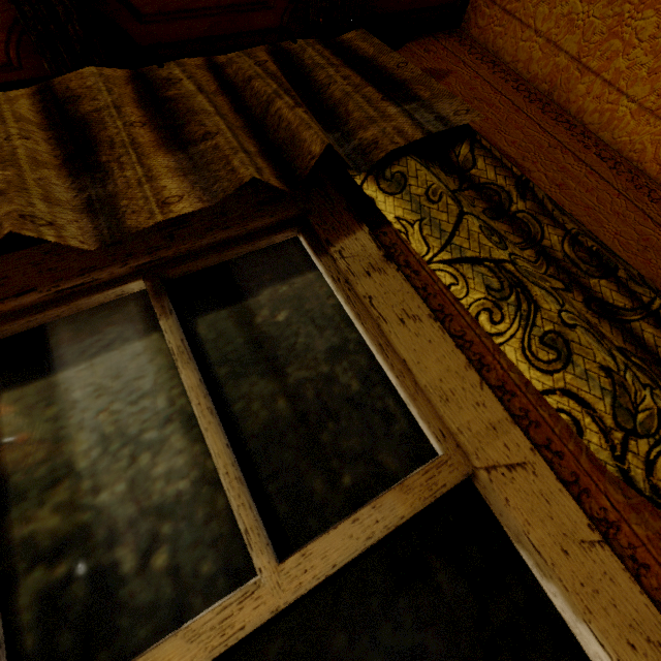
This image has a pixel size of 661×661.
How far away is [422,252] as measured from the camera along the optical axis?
700 mm

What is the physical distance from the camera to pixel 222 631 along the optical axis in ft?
1.69

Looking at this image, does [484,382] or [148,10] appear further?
[148,10]

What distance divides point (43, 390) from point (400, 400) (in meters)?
0.76

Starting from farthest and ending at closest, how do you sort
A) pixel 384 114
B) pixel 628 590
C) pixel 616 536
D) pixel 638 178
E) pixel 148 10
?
1. pixel 638 178
2. pixel 148 10
3. pixel 384 114
4. pixel 616 536
5. pixel 628 590

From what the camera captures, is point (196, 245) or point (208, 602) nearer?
point (208, 602)

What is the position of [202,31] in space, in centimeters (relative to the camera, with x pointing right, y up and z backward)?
(-42, 99, -109)

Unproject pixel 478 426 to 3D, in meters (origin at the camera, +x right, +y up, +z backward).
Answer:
(0.30, -0.19, -0.67)

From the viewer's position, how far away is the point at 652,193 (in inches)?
43.3

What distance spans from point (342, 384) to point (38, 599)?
2.07 feet

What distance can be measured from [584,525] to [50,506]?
0.96 metres

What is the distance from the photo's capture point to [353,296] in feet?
2.69

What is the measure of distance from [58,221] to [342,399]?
0.61 metres

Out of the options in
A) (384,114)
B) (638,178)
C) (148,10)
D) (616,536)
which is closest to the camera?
(616,536)

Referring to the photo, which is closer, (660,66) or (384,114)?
(384,114)

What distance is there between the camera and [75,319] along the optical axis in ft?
2.49

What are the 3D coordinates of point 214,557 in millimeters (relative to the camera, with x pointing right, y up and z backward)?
(-207, -404, -588)

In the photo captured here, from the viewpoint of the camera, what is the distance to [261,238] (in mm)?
873

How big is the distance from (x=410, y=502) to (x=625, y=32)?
156 cm

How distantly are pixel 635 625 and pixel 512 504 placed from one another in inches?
9.3

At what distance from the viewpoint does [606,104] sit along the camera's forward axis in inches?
45.8

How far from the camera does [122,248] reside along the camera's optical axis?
0.77 m

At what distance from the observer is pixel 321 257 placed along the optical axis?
2.84ft
